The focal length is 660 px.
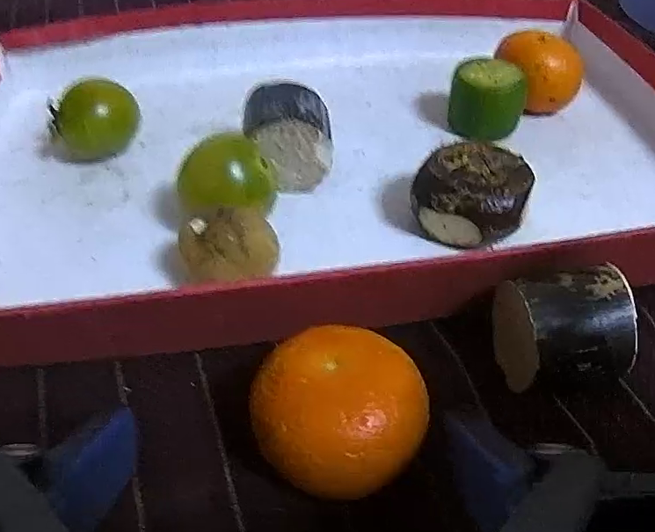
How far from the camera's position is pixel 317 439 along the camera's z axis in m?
0.132

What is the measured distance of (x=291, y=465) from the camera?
136 mm

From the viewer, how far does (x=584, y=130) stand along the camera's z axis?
0.285 meters

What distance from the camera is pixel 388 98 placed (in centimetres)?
29.9

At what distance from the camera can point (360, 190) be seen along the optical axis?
24.8cm

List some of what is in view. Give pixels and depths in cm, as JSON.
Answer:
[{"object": "tray", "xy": [135, 328], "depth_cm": 17.2}, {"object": "orange", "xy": [338, 409], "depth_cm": 13.3}]

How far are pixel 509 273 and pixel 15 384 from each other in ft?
0.482

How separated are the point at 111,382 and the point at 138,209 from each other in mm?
80

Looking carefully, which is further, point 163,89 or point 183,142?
point 163,89

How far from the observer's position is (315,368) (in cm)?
13.9

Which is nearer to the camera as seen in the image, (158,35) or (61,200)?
(61,200)

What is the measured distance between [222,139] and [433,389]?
0.345 ft

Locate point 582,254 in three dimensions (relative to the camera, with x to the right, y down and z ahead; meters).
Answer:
(0.074, -0.003, 0.183)

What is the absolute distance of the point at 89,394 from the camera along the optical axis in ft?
0.581

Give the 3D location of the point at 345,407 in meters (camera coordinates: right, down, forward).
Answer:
(0.004, 0.029, 0.133)

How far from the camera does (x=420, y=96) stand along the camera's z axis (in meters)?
0.300

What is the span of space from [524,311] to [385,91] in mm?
167

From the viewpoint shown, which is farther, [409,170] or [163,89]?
[163,89]
